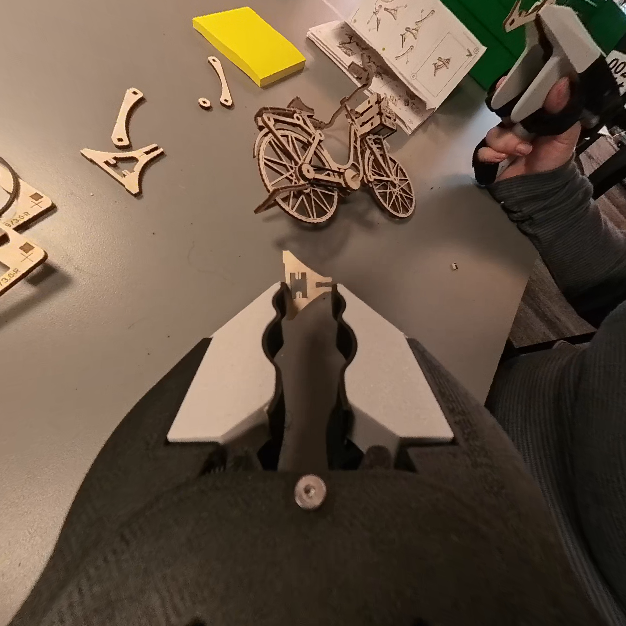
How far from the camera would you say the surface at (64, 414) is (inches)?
4.8 inches
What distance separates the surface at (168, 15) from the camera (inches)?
9.2 inches
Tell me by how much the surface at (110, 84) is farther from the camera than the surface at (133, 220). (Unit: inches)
1.0 inches
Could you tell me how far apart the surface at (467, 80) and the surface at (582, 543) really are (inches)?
24.1 inches
